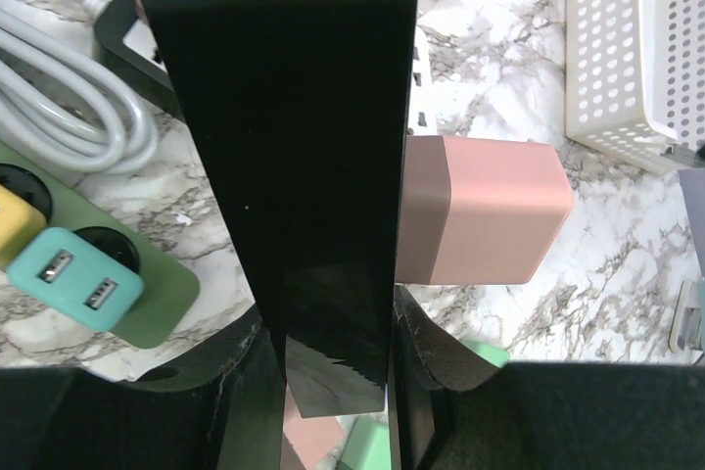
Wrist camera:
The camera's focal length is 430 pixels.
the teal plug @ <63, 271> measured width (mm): 25
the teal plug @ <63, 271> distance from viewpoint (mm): 154
